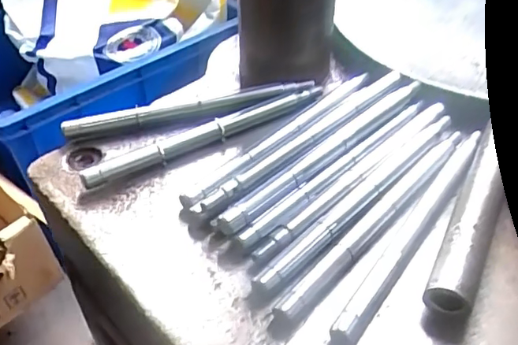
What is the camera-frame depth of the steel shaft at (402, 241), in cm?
27.2
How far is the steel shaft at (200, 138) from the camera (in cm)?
32.8
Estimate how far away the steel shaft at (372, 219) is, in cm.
27.6
